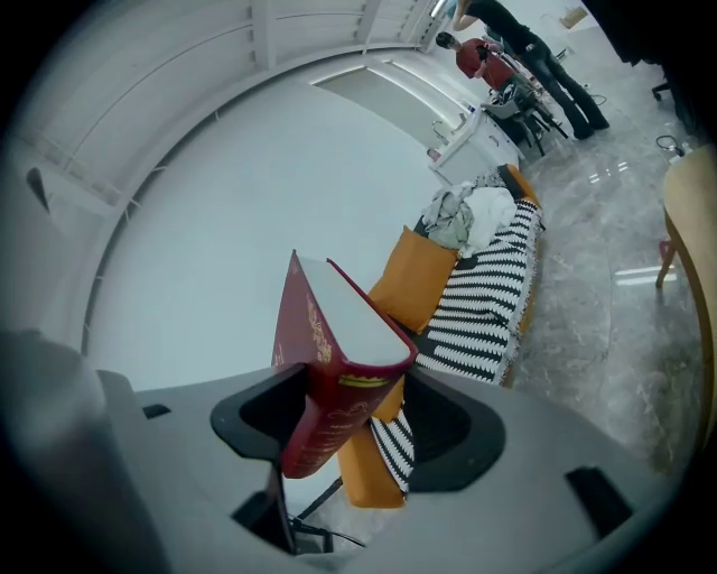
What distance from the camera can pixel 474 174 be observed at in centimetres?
109.3

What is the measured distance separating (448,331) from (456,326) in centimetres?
4.5

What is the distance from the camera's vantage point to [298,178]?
1.032m

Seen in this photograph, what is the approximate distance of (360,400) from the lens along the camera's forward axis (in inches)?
3.42

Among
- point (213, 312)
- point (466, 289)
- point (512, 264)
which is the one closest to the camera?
point (512, 264)

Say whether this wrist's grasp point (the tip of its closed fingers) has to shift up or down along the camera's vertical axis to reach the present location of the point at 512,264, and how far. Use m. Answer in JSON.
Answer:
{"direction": "up", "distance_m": 0.139}

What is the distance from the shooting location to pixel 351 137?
3.778 feet

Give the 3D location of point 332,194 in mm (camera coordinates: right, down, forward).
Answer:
(-185, -613, 1075)

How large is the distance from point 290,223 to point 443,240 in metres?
0.958

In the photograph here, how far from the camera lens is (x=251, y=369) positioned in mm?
876

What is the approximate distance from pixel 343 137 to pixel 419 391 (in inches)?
65.18

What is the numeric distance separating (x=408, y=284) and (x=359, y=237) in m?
0.454

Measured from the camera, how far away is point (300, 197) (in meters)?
1.026

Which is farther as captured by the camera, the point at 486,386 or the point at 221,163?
the point at 221,163

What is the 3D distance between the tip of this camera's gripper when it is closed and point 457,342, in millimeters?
689

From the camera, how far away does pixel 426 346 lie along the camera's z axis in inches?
30.66

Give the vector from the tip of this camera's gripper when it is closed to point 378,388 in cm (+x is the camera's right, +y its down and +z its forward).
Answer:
(1.7, 0.4, -2.2)

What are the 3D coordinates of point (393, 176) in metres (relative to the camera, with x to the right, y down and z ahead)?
(0.272, -0.849, 1.197)

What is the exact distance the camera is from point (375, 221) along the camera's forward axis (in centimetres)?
112.9

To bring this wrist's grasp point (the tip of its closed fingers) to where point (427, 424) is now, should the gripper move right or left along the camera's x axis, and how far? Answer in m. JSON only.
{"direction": "right", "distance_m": 0.044}

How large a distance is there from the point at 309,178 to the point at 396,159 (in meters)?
0.740

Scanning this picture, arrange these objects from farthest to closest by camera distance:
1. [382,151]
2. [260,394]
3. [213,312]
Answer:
[382,151]
[213,312]
[260,394]

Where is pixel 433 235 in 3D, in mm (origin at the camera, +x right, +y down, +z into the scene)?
(485, -318, 1046)

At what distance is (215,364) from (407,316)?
1.203m

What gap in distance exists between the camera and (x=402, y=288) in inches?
34.95

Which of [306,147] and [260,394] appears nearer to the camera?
[260,394]

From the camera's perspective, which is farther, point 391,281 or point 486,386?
point 391,281
